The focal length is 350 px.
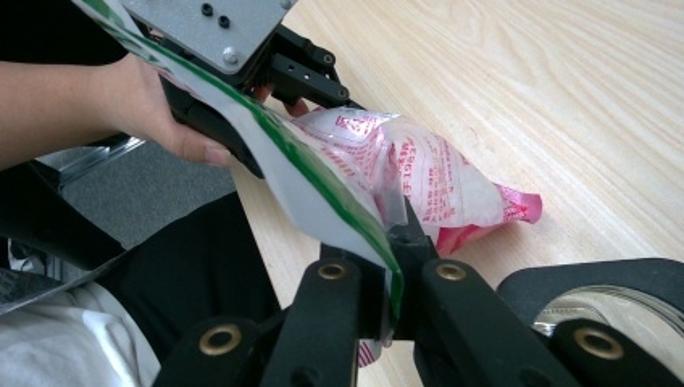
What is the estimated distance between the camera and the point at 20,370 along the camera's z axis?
234 mm

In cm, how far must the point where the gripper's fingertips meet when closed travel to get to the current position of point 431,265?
4.0

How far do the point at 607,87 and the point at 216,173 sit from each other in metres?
0.999

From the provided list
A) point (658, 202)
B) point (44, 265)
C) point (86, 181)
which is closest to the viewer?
point (658, 202)

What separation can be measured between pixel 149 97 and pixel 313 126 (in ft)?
0.334

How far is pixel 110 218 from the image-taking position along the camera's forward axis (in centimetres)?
110.0

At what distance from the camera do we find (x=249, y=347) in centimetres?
5.4

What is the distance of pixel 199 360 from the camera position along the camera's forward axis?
0.168ft

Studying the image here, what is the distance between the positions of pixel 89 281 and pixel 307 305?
0.395 metres

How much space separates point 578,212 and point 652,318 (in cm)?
9.8

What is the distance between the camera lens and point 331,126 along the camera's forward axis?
189 millimetres

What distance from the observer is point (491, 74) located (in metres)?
0.271

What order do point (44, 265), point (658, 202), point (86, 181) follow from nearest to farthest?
point (658, 202), point (44, 265), point (86, 181)

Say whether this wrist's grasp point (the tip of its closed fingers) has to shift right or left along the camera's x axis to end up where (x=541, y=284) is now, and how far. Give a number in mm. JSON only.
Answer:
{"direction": "right", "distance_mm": 65}

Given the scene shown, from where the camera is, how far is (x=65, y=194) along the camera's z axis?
1.196 metres

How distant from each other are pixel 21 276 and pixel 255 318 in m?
0.250

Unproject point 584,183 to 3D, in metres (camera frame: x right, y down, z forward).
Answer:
(0.153, -0.006, 0.219)

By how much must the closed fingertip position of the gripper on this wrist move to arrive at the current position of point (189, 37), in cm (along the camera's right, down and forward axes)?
(-6.6, -6.5, 2.0)

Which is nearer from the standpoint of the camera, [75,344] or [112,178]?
[75,344]

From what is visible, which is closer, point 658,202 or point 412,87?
point 658,202

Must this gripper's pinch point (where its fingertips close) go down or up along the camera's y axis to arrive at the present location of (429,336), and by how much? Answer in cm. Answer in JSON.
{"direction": "down", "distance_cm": 2.3}

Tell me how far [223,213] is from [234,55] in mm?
272

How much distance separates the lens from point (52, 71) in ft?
0.784

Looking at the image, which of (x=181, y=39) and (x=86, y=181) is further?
(x=86, y=181)

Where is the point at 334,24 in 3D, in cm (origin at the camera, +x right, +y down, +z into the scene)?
(-0.6, -16.4, 34.2)

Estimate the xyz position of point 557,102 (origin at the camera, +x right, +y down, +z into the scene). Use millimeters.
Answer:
(153, -64, 247)

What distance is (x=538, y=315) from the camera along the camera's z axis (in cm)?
12.5
